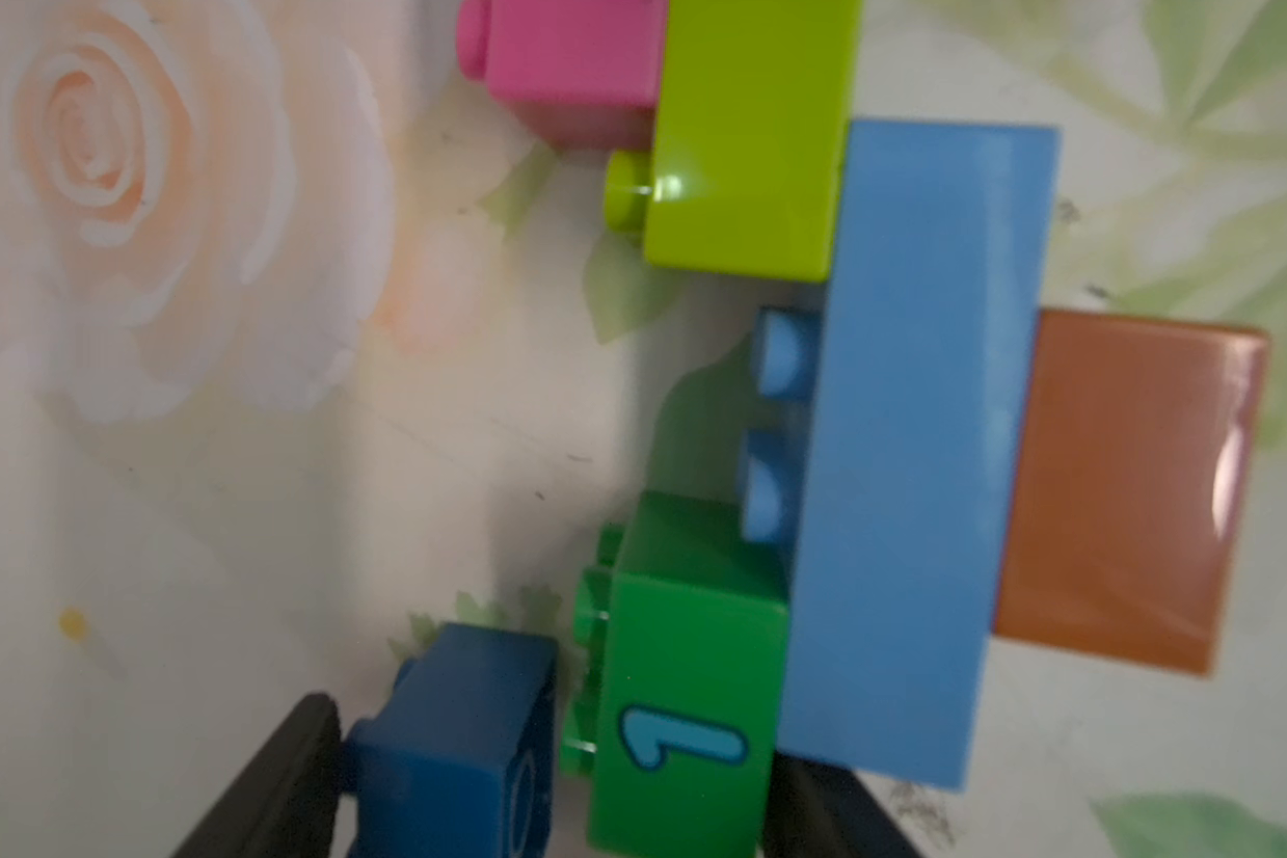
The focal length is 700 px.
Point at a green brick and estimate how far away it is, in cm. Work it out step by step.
Location: (673, 712)
Endpoints: (589, 676), (779, 699)
Apparent size = sqrt((779 - 589)**2 + (699 - 676)**2) = 191 px
Physical size ~ 2.2 cm
Depth = focal length * physical size / apparent size = 700 * 2.2 / 191 = 8.1 cm
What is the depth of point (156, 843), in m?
0.14
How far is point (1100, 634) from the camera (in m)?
0.07
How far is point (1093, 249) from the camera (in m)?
0.10
